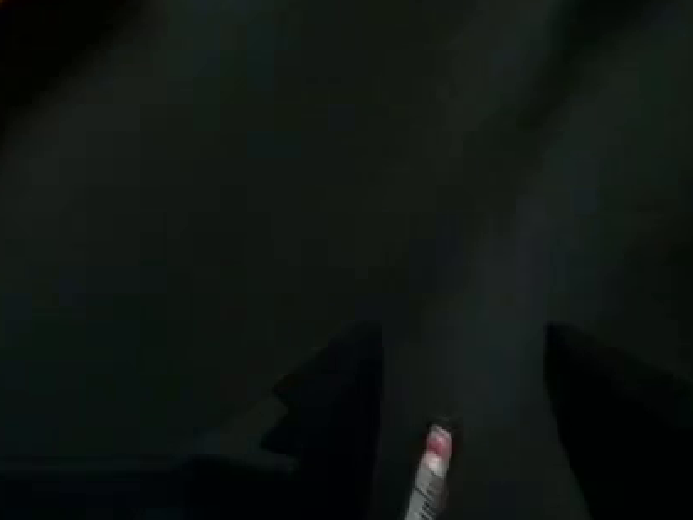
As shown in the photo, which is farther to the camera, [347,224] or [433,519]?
[347,224]

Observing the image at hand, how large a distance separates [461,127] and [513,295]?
83mm

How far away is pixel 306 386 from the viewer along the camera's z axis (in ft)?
0.253

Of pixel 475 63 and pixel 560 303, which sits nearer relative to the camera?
pixel 560 303

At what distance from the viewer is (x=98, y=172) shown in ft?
0.709

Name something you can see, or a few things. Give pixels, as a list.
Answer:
- silvery red-tipped battery [426,485]

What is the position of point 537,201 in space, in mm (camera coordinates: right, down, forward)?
(84, -26, 231)

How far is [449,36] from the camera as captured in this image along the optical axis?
0.267m

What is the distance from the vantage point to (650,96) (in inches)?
10.45

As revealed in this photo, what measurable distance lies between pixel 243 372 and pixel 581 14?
258 millimetres

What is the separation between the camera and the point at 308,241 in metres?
0.212

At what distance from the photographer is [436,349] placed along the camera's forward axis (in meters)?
0.199

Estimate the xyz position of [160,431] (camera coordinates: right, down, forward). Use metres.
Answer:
(-0.058, 0.054, 0.180)

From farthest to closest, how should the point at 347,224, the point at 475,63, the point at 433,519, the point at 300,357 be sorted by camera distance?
the point at 475,63 > the point at 347,224 > the point at 300,357 > the point at 433,519

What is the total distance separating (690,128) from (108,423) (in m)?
0.287

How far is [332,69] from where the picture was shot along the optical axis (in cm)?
24.9

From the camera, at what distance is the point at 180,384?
0.187 meters

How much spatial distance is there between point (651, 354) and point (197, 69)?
22.4cm
